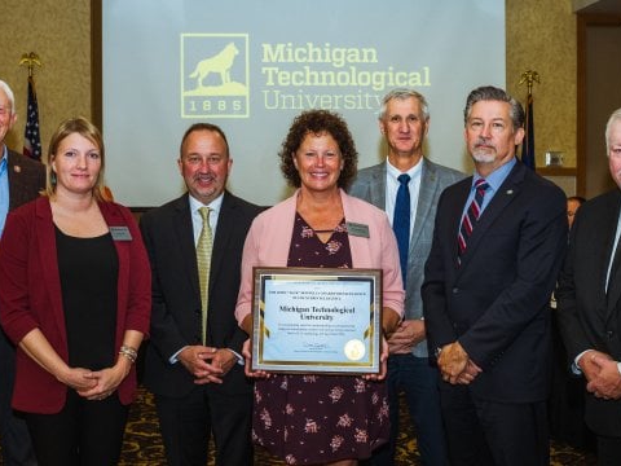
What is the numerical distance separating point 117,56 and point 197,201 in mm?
4731

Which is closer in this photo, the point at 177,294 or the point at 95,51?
the point at 177,294

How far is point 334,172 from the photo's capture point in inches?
119

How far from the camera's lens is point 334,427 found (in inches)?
112

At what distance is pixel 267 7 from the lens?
7.69 metres

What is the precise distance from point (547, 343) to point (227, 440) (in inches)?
49.0

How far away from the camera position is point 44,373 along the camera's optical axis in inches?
109

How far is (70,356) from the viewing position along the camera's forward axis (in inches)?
110

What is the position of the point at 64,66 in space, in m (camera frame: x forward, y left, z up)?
(7.96, 2.38, 1.61)

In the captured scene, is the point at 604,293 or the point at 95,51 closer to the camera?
the point at 604,293

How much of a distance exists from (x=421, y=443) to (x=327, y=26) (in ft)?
17.0

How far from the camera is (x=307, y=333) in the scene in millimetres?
2804

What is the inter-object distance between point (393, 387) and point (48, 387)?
1362 mm

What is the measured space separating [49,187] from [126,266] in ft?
1.31

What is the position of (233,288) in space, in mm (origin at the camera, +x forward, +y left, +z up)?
(3196, 297, -212)

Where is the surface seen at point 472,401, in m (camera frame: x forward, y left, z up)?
(3.05, -0.59, -0.62)

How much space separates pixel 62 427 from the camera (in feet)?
9.05

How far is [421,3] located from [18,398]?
617 cm

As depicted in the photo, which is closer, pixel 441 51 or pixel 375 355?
pixel 375 355

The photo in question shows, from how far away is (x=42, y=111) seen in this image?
8.00 m

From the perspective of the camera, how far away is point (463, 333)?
3.01 metres
